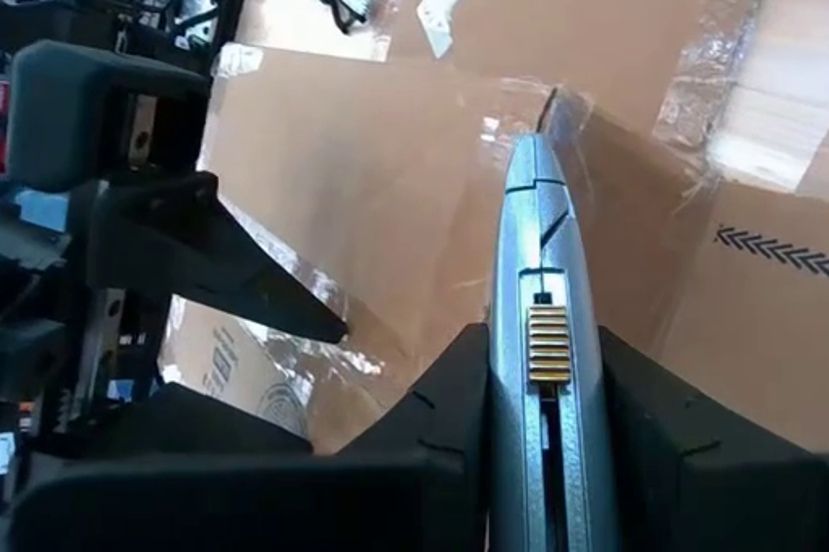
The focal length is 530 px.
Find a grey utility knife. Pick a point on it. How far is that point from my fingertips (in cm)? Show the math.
Where the fingertips would meet: pixel (539, 349), depth ≈ 10.9 cm
Grey utility knife: pixel (533, 261), depth ≈ 8.6 cm
Forward = object depth - fingertip depth = 8.6 - 10.9 = -2.3 cm
Right of the fingertips ≈ -0.3 cm
Down from the fingertips ≈ -1.8 cm
Straight-line distance = √(forward² + right² + down²) = √((-2.3)² + (-0.3)² + (-1.8)²) = 2.9 cm
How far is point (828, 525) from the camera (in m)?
0.037
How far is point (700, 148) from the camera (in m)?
0.186
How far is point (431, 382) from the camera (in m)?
0.077
